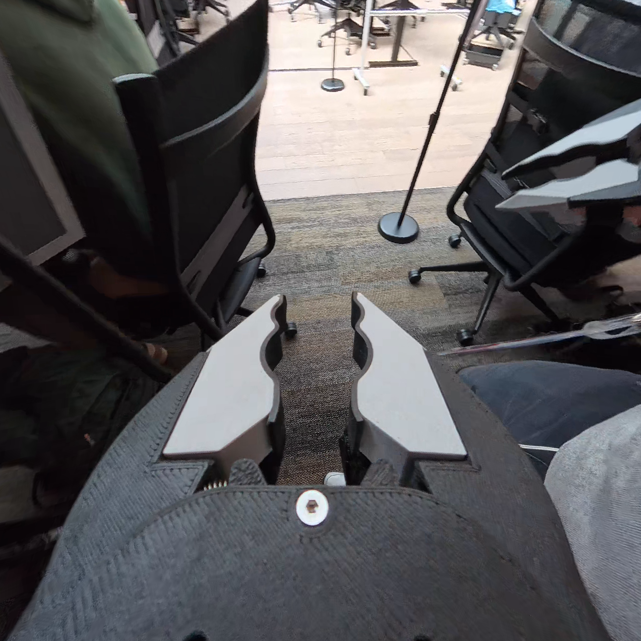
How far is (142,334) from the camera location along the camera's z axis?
0.77 meters

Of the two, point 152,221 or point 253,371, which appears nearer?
point 253,371

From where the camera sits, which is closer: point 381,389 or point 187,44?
point 381,389

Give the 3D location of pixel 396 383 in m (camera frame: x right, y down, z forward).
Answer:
(0.023, 0.019, 0.081)

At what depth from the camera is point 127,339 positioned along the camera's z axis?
0.40 meters

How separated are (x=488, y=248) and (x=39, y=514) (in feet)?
5.96

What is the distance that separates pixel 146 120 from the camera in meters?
0.31

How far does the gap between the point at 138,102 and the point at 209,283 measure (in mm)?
485

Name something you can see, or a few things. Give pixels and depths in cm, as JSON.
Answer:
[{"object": "pale wood-plank floor", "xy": [347, 139], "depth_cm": 212.4}]

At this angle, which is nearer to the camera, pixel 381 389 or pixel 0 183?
pixel 381 389

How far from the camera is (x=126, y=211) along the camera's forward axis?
483 millimetres

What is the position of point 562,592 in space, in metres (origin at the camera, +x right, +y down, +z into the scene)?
(0.039, 0.044, 0.043)

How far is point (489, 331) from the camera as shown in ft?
4.17

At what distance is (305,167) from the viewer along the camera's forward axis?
1.91 metres

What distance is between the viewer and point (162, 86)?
12.04 inches

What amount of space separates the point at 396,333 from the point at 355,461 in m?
0.86

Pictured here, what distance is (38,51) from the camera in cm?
34.6

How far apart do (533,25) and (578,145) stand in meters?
0.70
